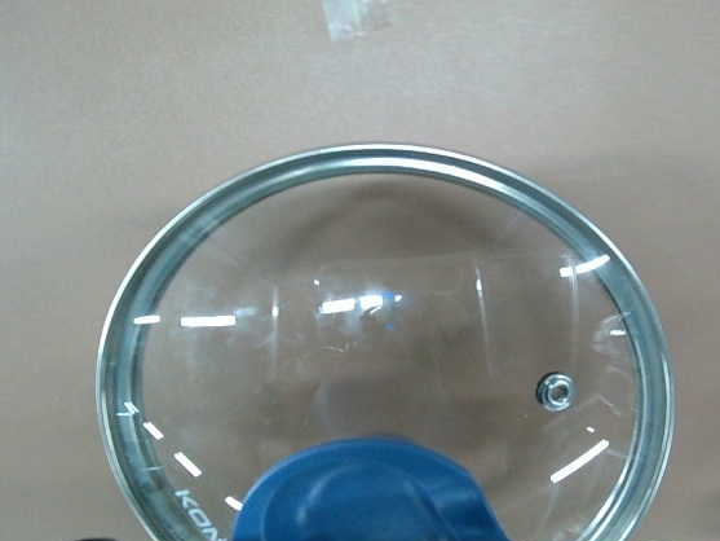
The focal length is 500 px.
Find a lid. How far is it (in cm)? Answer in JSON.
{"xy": [411, 294], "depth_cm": 21.5}
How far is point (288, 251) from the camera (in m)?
0.211
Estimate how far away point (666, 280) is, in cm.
21.8
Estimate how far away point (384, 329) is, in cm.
21.9
